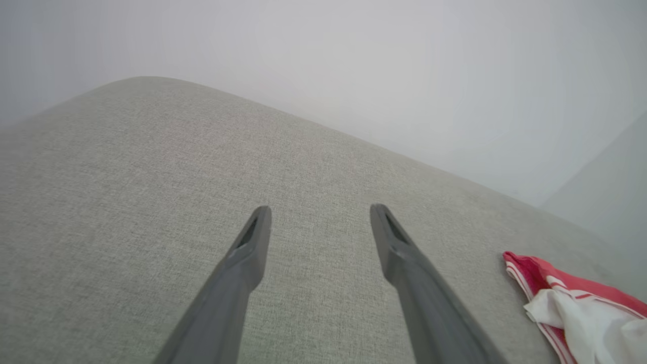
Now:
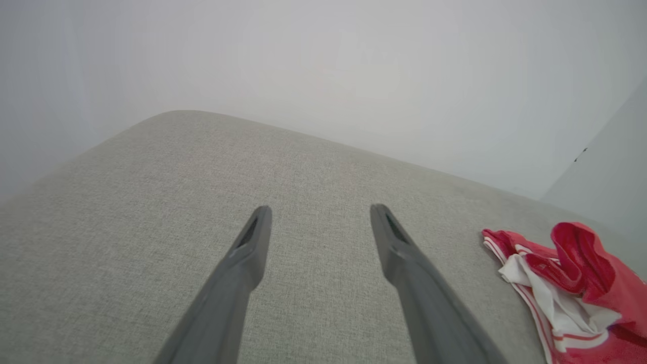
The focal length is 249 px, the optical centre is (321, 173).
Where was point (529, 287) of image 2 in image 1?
[561, 329]
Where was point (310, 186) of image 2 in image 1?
[304, 187]
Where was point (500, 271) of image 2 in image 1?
[526, 307]
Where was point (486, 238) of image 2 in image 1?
[509, 264]
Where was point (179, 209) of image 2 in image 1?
[122, 215]
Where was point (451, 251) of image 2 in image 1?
[471, 280]
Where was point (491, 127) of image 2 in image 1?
[501, 125]
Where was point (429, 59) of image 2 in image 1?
[447, 43]
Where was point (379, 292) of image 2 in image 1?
[390, 345]
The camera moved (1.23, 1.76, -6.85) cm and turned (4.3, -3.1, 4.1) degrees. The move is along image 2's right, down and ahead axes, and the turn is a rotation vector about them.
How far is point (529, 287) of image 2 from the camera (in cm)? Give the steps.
In image 1: (561, 329)
Lens distortion: too large to triangulate
Depth: about 26.0 cm
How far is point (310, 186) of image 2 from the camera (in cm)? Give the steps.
In image 1: (304, 187)
Lens distortion: small
Corrected for the turn = (304, 187) rotated by (-4.3, 3.1, -4.1) degrees = (319, 207)
Shift in y = 207 - 186 = 21 px
Pixels from centre = 207 - 173 = 34 px
Depth = (focal length * move down - pixels from centre * move ahead) / shift = (249 * 1.76 - 34 * (-6.85)) / 21 = (438.24 - (-232.9)) / 21 = 671.14 / 21 = 32.0 cm
